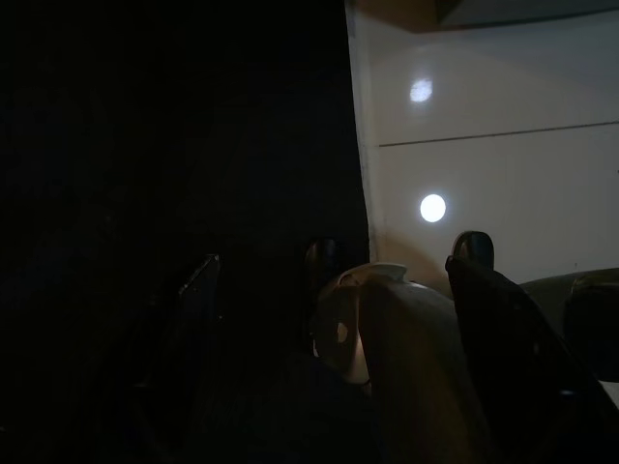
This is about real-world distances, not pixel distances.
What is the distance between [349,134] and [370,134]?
1.38 inches

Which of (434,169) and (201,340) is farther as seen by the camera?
(434,169)

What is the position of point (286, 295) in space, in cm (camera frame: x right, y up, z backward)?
(-4.1, -10.5, -63.1)

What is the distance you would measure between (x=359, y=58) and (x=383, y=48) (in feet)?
0.145

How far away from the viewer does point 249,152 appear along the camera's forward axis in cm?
59.8

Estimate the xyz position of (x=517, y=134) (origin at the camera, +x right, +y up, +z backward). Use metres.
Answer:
(0.356, 0.164, -0.680)

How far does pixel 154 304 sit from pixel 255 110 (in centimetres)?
54.7

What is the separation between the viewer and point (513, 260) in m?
0.699

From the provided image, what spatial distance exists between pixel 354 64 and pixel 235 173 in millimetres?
254

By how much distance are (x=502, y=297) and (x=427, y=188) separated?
23.38 inches

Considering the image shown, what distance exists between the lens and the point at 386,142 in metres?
0.640

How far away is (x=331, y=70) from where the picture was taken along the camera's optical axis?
61.2 cm

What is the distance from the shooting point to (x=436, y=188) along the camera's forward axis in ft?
2.160

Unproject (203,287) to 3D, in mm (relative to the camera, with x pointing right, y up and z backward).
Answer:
(-28, -15, -100)

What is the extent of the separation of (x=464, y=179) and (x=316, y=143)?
0.856 ft

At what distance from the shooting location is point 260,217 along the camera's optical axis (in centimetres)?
61.1

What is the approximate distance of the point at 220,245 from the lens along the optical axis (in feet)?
1.990

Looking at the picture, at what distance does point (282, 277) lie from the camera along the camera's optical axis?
62.7 cm

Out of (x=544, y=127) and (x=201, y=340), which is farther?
(x=544, y=127)

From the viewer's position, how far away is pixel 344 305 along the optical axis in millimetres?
323
